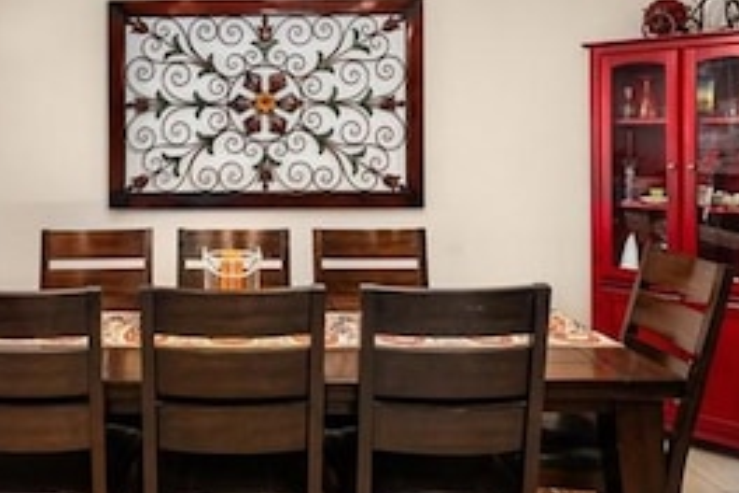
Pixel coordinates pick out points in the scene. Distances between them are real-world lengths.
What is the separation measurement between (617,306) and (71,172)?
8.90 ft

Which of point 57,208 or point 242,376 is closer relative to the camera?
point 242,376

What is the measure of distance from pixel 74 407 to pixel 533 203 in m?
2.80

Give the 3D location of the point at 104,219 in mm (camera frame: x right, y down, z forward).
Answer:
(-1350, -138, 4085)

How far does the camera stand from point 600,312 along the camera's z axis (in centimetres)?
422

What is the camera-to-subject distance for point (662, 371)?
7.95 feet

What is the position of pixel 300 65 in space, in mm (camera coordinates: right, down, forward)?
(-352, -909, 4059)

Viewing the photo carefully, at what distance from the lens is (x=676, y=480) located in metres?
2.63

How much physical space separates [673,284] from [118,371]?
1677 millimetres

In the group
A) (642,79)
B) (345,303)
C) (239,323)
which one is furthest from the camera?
(642,79)

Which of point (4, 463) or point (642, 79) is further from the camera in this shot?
point (642, 79)

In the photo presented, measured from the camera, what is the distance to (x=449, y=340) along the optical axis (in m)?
2.26

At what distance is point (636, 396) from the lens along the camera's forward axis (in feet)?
7.54

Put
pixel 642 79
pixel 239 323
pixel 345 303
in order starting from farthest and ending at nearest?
pixel 642 79
pixel 345 303
pixel 239 323

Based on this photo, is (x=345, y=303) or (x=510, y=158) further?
(x=510, y=158)

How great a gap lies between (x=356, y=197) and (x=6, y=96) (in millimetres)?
1849

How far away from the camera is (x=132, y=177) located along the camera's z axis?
4054 millimetres

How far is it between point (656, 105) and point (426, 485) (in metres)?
2.37

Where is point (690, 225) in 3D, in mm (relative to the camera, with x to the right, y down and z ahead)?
(1364, -117, 3853)

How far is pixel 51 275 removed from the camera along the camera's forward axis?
3224mm

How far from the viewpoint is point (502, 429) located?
2179 millimetres

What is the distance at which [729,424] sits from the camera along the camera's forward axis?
389 cm

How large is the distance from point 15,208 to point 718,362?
3.34 m
